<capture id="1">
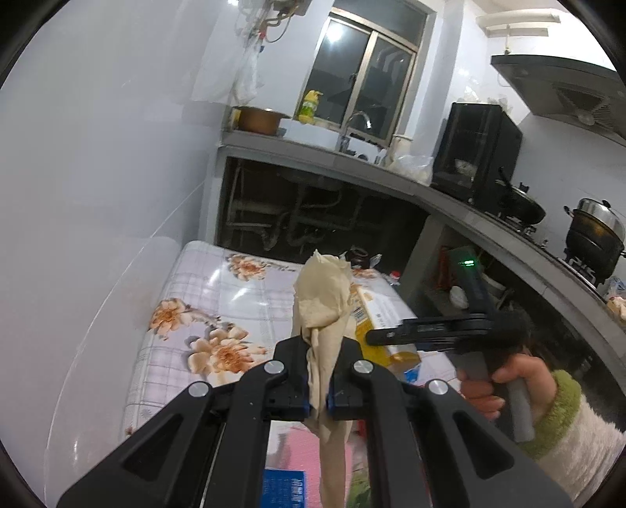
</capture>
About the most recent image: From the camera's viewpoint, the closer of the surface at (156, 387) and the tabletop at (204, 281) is the surface at (156, 387).
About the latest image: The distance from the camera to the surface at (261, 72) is 106.5 centimetres.
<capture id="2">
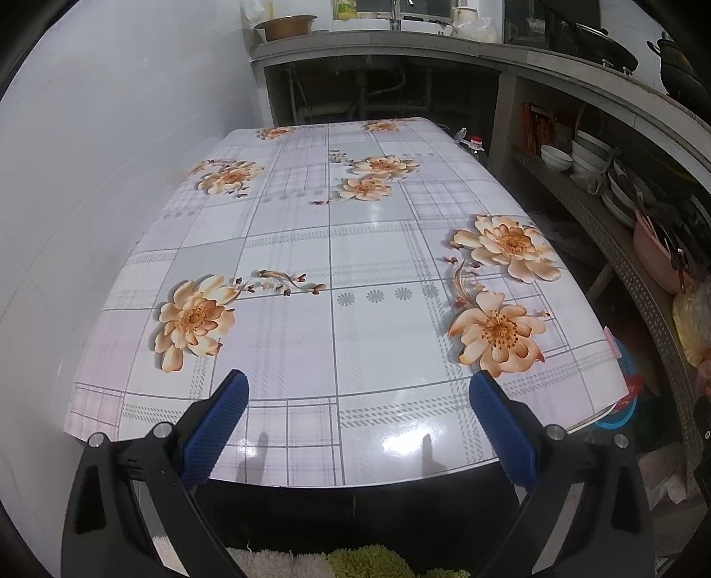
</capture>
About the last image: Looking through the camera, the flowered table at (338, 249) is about 27.4 centimetres away.
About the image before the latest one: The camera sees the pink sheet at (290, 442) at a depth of 23.3 centimetres.
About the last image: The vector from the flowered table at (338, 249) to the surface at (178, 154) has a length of 46.9 centimetres.
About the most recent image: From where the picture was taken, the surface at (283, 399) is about 17.6 centimetres away.
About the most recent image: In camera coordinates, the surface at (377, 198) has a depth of 33.6 centimetres.
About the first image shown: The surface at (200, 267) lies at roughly 48.0 centimetres from the camera.
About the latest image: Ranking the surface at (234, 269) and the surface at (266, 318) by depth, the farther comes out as the surface at (234, 269).
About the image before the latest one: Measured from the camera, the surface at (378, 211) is 146.9 centimetres away.
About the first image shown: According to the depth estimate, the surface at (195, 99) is 35.0 centimetres from the camera.
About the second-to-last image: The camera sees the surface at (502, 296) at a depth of 80.3 centimetres.
